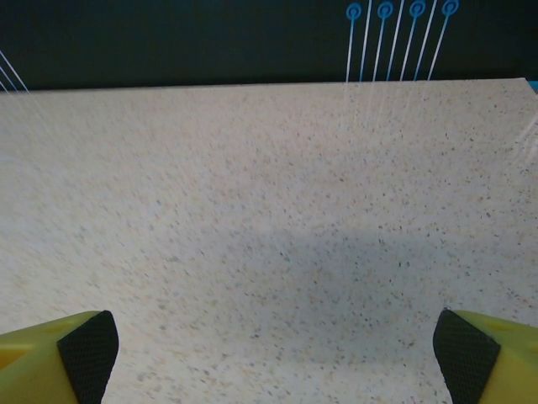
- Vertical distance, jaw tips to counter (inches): 6.2
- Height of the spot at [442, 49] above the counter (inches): 1.4
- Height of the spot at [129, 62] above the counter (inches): 1.4
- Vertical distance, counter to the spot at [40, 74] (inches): 0.8
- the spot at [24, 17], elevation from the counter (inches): 3.9
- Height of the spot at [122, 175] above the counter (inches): 0.0
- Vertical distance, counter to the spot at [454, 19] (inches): 2.8
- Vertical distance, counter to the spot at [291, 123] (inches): 0.0
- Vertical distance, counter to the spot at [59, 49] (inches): 2.2
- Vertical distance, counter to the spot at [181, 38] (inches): 2.4
